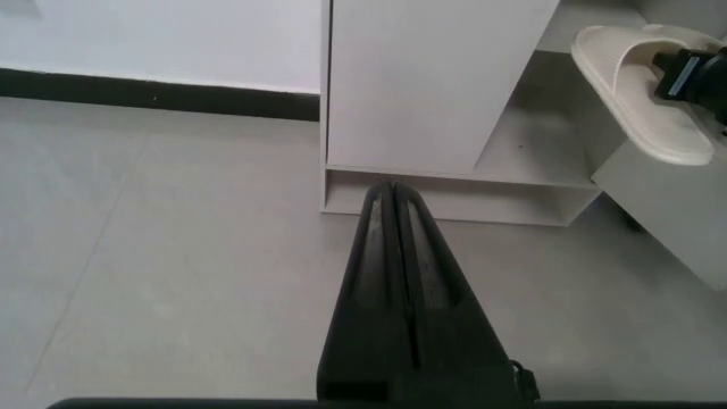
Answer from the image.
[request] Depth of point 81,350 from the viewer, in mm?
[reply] 558 millimeters
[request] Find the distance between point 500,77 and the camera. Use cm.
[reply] 48.3 centimeters
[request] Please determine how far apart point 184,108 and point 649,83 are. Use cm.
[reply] 83.2 centimeters
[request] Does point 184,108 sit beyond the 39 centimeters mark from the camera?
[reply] Yep
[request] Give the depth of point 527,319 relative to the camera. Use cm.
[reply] 65.5 centimeters
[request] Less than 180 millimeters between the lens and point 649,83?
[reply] Nope
